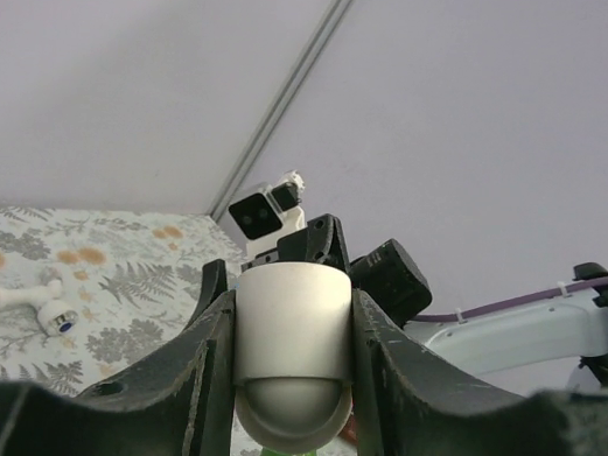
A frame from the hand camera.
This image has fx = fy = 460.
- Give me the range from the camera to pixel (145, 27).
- approximately 67.5 centimetres
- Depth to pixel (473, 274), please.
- approximately 81.9 centimetres
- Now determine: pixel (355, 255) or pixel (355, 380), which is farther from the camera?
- pixel (355, 255)
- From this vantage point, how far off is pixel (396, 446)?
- approximately 7.4 centimetres
